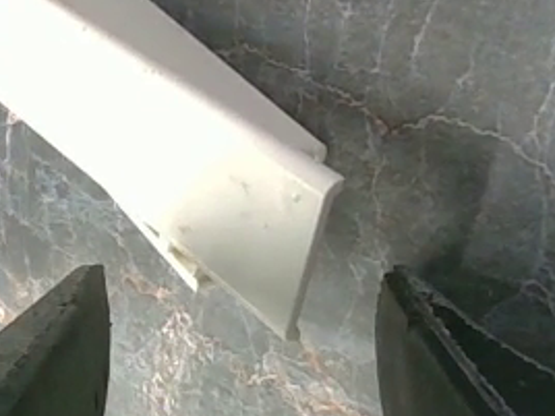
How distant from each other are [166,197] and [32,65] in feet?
0.157

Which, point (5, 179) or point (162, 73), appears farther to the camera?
point (5, 179)

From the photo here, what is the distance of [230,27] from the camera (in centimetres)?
17.5

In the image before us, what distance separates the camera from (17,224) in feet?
0.849

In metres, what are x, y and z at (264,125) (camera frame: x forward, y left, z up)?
(0.146, 0.002, 0.014)

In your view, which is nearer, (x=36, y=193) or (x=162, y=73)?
(x=162, y=73)

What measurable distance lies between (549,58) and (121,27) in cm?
8.0

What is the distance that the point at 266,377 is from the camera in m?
0.185

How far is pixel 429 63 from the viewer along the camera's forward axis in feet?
0.464

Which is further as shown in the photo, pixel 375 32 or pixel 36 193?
pixel 36 193

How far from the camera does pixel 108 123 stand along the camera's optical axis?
16.2cm

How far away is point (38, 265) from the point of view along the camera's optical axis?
25.4 cm

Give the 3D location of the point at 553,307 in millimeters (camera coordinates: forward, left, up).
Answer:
(132, -40, -14)

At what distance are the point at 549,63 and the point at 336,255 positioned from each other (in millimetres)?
55

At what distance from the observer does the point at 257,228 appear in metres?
0.138

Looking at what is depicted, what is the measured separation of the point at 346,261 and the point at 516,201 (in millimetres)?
38

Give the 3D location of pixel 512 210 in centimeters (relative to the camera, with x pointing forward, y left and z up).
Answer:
(13.5, -3.5, 0.0)

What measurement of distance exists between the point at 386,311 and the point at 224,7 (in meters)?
0.073

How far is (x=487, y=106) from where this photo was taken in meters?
0.135

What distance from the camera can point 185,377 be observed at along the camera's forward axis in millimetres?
208
